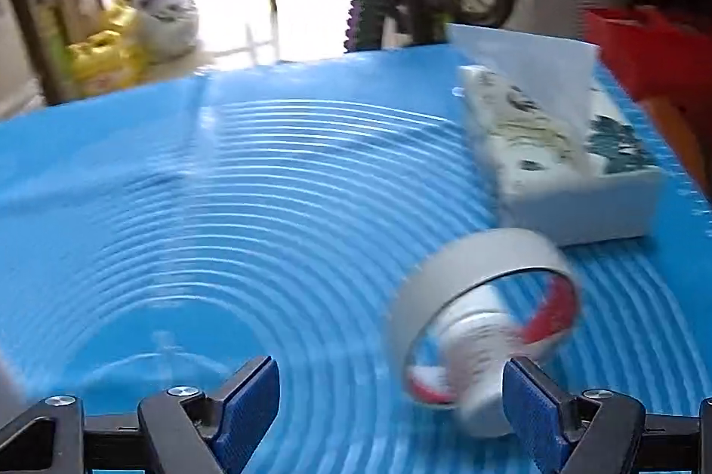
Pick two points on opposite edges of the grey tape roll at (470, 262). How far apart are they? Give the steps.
Actual span ≈ 7.0 cm
Edge pixels: (386, 334), (553, 244)
Span in the image = √((553 - 386)² + (334 - 244)²) = 190 px
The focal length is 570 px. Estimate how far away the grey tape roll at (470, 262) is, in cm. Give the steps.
Depth = focal length × actual span / span in the image = 570 × 7.0 / 190 = 21.0 cm
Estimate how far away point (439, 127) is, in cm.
40.1
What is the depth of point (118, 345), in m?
0.280
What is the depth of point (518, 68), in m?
0.284
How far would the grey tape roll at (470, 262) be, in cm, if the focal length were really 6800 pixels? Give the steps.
Depth = focal length × actual span / span in the image = 6800 × 7.0 / 190 = 250.5 cm
